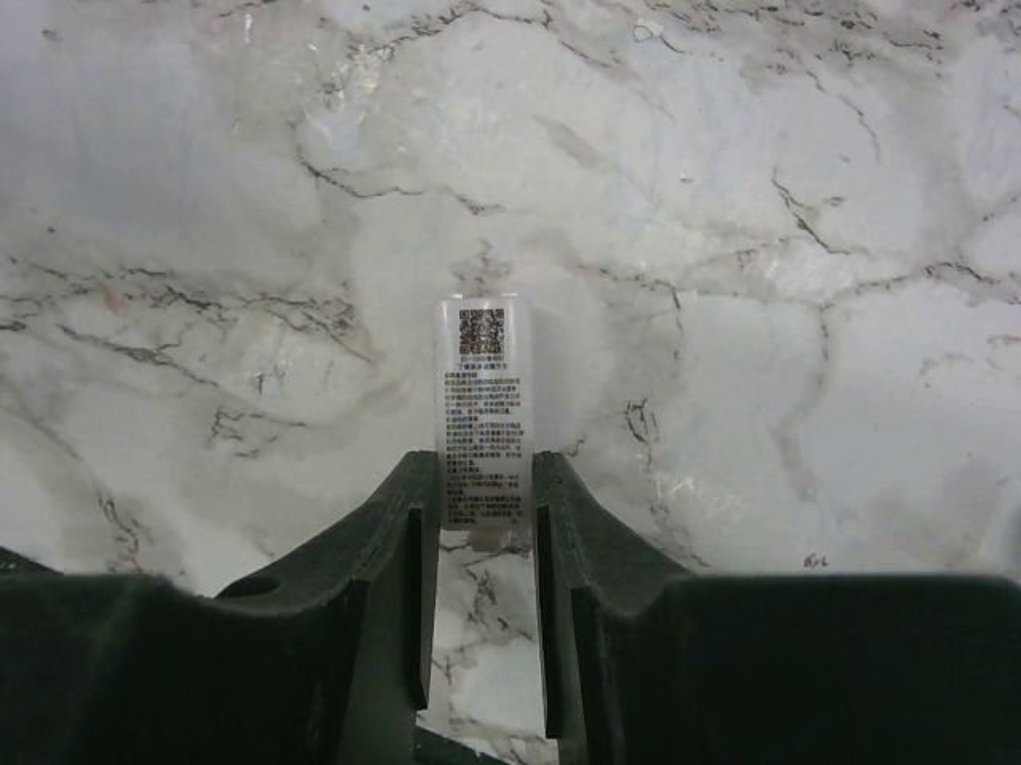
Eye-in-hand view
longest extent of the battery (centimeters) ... 5
